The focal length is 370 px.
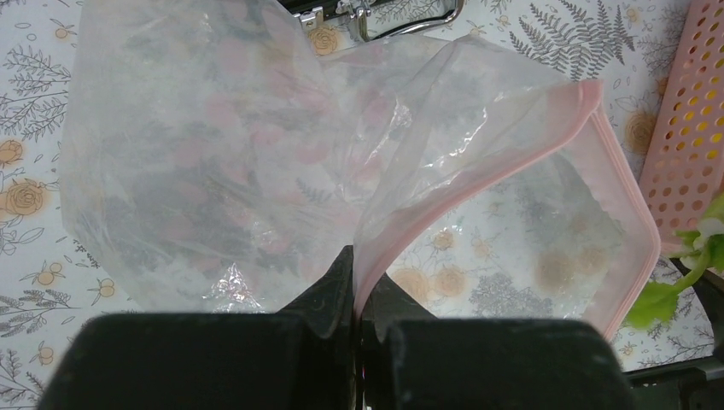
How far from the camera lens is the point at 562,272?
35.4cm

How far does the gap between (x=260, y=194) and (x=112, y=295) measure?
148 millimetres

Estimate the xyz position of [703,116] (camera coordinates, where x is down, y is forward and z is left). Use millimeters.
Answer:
(-80, 315, -295)

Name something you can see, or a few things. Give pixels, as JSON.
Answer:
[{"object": "clear zip-top bag", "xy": [213, 162]}]

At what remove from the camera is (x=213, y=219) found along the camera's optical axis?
314 millimetres

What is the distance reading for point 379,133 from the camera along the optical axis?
329 millimetres

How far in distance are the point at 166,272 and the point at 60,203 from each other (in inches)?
4.03

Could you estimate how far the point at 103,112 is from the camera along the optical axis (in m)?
0.305

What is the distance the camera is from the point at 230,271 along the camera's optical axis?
31.4cm

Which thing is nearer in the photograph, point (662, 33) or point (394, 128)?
point (394, 128)

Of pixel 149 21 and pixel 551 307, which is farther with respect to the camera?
pixel 551 307

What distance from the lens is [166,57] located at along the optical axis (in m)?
0.313

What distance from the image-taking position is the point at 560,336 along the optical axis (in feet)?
0.108

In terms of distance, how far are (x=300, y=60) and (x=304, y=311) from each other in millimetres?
292

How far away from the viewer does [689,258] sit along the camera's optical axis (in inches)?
10.24

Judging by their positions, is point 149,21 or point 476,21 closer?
point 149,21

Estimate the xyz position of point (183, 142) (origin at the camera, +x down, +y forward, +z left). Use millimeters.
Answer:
(-57, 313, 154)

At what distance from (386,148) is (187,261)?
19.7cm
